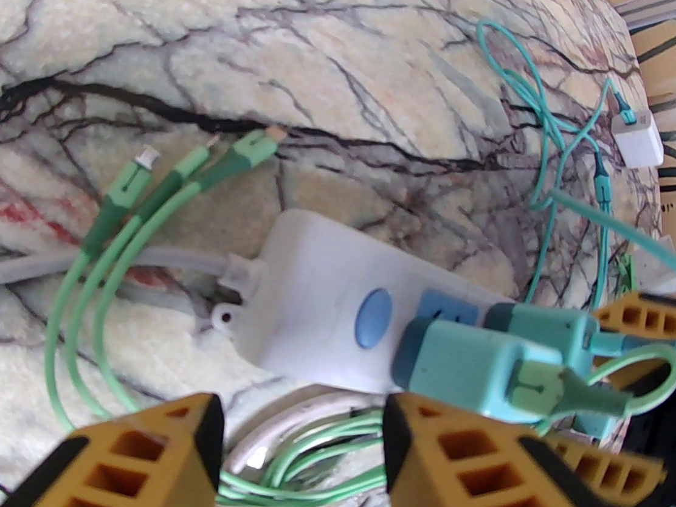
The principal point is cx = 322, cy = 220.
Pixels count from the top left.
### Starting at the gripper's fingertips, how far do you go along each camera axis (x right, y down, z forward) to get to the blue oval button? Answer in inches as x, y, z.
(1.0, -0.5, 1.1)

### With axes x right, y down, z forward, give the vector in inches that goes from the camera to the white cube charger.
(12.6, -2.7, 11.1)

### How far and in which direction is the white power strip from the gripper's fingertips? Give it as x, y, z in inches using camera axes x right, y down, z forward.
(0.3, -0.9, 0.9)

